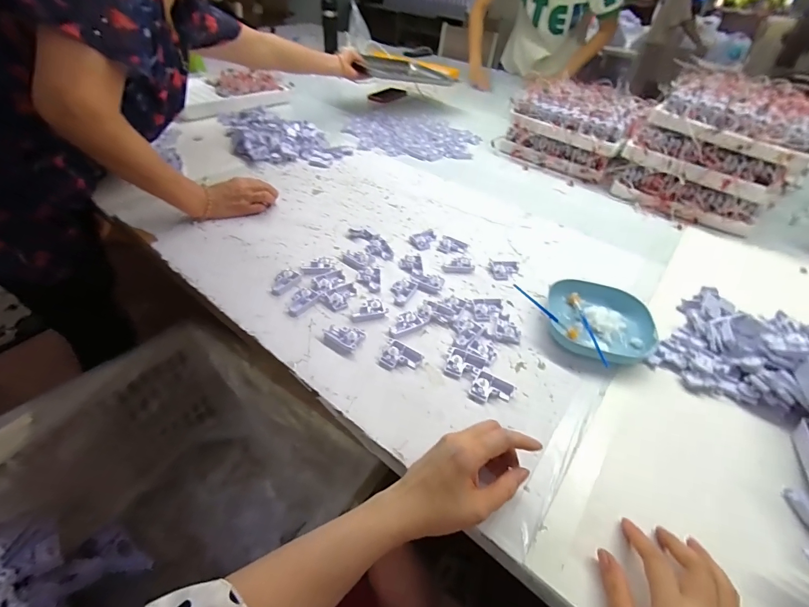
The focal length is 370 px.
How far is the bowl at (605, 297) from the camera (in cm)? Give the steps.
Opposite edges: (546, 306), (658, 337)
Real span ≈ 16.6 cm
Span in pixels = √((658 - 546)² + (337 - 306)²) = 116 px
Distance from the camera = focal length · real span / span in pixels = 370 · 16.6 / 116 = 52.9 cm
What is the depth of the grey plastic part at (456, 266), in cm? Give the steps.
Opposite edges: (441, 266), (474, 266)
Real span ≈ 5.5 cm
Span in pixels = 474 - 441 = 33 px
Distance from the camera = focal length · real span / span in pixels = 370 · 5.5 / 33 = 61.7 cm
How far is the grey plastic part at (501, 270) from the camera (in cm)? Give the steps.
Opposite edges: (488, 269), (518, 270)
Real span ≈ 5.0 cm
Span in pixels = √((518 - 488)² + (270 - 269)²) = 30 px
Distance from the camera = focal length · real span / span in pixels = 370 · 5.0 / 30 = 61.7 cm
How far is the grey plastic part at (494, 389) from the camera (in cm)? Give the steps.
Opposite edges: (472, 381), (509, 400)
Real span ≈ 5.0 cm
Span in pixels = √((509 - 472)² + (400 - 381)²) = 42 px
Distance from the camera = focal length · real span / span in pixels = 370 · 5.0 / 42 = 44.0 cm
